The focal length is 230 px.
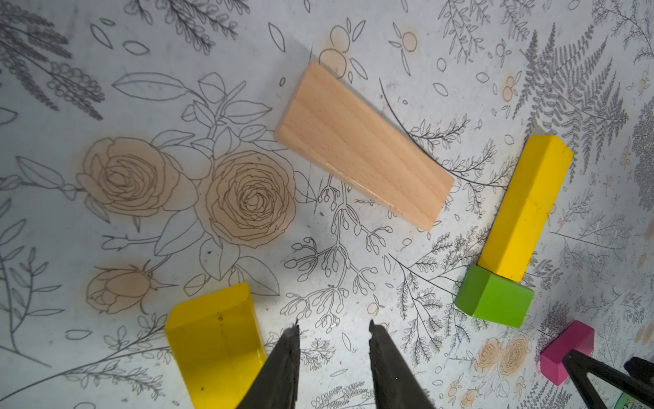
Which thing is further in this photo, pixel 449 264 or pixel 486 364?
pixel 486 364

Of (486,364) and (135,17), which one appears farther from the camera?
(486,364)

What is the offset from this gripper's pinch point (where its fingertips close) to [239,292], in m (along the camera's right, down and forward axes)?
(-0.038, -0.016, 0.001)

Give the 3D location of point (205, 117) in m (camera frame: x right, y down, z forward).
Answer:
(-0.046, -0.031, 0.086)

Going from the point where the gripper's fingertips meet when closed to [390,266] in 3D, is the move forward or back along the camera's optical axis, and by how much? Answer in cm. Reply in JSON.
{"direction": "forward", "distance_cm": 3.8}

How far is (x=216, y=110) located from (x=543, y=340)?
32.8 cm

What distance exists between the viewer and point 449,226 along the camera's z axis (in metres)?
0.15

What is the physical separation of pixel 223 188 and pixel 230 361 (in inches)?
2.62

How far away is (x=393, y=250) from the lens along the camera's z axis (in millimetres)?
133

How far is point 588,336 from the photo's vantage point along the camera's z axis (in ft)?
0.75

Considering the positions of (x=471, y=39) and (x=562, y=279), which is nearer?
(x=471, y=39)

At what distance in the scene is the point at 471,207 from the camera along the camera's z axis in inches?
5.94

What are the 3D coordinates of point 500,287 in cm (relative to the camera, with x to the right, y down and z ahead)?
(11.5, 5.2, 15.4)

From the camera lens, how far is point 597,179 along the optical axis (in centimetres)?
20.3

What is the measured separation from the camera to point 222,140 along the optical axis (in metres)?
0.09

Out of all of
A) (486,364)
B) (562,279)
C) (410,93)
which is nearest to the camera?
(410,93)

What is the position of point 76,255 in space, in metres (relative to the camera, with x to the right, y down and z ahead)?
(-0.088, 0.017, 0.080)

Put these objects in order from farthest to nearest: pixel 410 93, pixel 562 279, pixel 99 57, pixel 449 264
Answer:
pixel 562 279, pixel 449 264, pixel 410 93, pixel 99 57

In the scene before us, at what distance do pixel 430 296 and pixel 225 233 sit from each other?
0.13m

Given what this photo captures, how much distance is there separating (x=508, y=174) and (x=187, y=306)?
20.1 cm

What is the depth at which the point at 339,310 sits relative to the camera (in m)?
0.13

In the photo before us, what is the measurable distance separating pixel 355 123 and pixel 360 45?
0.04 m

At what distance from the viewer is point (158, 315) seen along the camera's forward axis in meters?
0.09

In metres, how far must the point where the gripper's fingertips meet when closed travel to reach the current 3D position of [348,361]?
0.06

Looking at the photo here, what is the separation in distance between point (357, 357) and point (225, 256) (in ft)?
0.32

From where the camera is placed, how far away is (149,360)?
0.10 metres

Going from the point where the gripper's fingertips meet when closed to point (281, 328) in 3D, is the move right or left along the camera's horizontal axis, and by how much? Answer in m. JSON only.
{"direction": "left", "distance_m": 0.024}
